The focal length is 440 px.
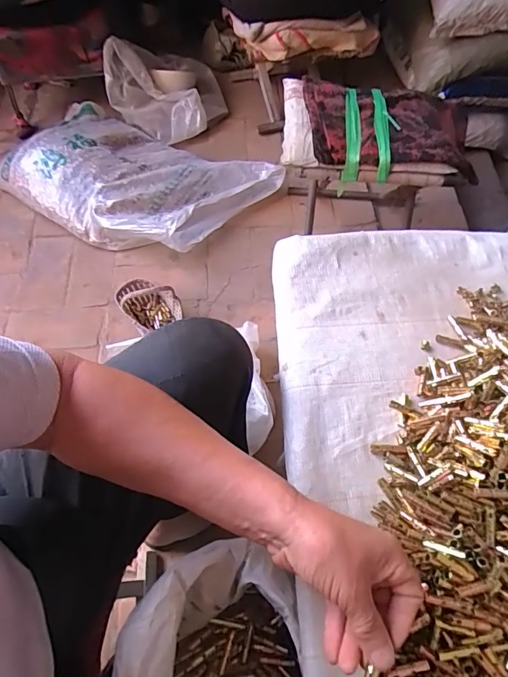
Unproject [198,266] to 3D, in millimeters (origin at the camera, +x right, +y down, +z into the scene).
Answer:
(-142, -187, 1128)

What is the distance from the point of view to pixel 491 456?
0.444m

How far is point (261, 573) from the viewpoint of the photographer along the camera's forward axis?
0.448 meters

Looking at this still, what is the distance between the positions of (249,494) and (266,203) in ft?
3.290

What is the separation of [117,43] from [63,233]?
0.521 metres

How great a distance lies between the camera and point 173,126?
128.3 centimetres

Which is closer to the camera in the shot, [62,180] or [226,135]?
[62,180]

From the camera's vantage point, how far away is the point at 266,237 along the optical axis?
46.99 inches

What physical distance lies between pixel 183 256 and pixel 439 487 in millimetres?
856

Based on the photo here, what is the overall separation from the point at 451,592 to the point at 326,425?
0.194 m

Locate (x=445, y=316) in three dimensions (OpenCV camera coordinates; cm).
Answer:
(25.8, -3.0, 58.8)

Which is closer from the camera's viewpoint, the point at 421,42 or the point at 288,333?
the point at 288,333

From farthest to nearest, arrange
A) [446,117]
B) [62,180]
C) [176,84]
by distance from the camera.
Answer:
[176,84], [62,180], [446,117]

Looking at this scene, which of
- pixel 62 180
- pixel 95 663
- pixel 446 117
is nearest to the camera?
pixel 95 663

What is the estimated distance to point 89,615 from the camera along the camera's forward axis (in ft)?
1.696

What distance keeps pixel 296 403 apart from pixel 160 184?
837mm

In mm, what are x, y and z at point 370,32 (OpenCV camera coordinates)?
(344, -907, 1292)

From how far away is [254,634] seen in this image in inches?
19.50

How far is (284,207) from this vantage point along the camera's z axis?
1233 mm

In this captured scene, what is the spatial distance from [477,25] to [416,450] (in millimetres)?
1409

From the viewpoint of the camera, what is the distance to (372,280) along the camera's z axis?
0.605m

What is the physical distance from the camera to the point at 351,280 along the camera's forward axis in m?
0.605
